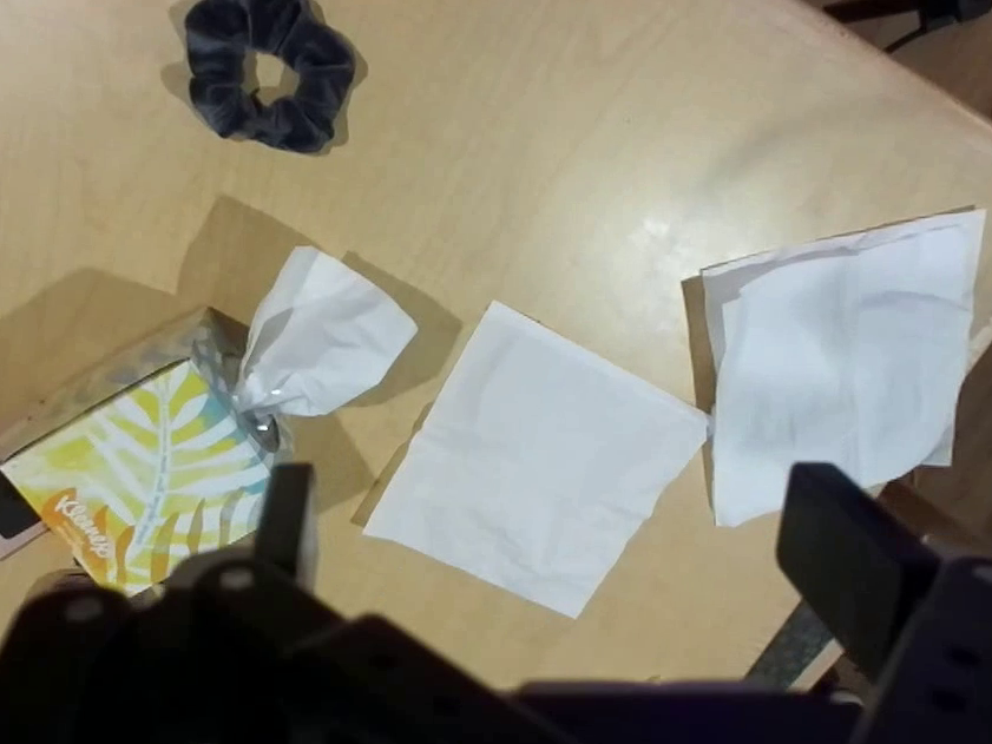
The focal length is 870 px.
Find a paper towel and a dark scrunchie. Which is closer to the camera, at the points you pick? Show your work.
Paper towel: pixel (534, 461), depth ≈ 65.5 cm
Dark scrunchie: pixel (317, 78), depth ≈ 52.1 cm
Comparison: 52.1 < 65.5
Closer to the camera: dark scrunchie
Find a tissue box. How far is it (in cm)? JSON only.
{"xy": [151, 472], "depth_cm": 50.6}
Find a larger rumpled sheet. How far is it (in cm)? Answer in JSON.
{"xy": [848, 367], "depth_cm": 64.0}
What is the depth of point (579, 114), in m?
0.56
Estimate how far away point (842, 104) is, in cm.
57.5
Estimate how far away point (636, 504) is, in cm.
67.8
